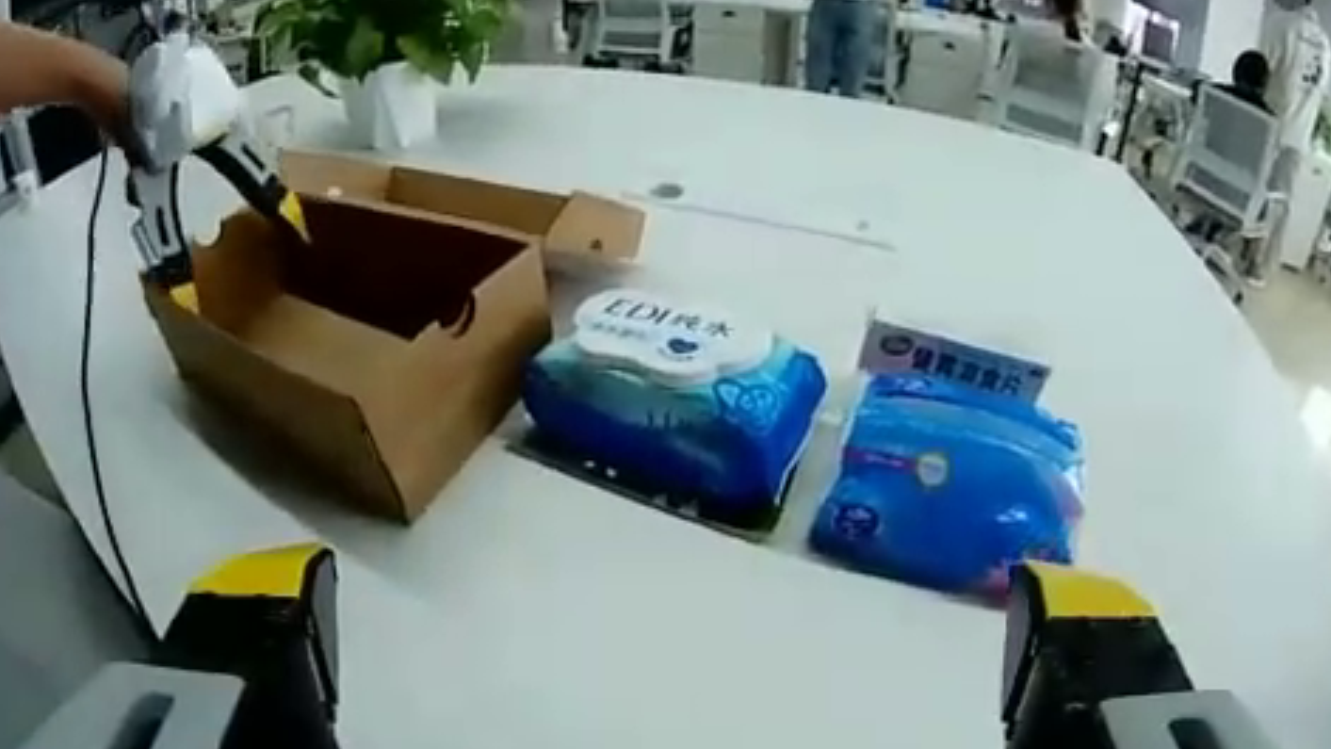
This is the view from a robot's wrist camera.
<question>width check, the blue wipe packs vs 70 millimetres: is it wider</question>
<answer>Yes</answer>
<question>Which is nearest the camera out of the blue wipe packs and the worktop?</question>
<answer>blue wipe packs</answer>
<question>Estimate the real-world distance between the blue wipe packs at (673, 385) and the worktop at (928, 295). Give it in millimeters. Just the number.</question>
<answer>286</answer>
